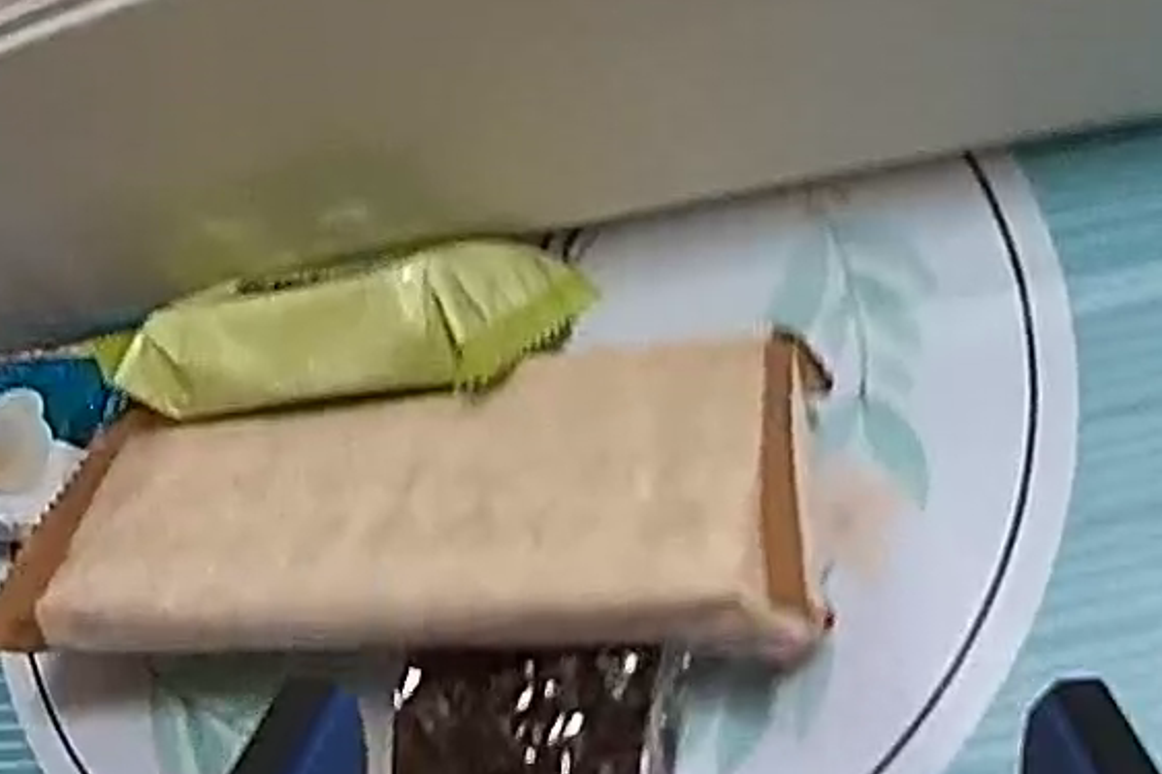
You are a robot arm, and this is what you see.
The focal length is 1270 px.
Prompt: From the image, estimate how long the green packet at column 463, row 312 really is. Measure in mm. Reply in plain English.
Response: I make the green packet at column 463, row 312 about 79mm.

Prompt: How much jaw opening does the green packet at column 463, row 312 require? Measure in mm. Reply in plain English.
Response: About 19mm.

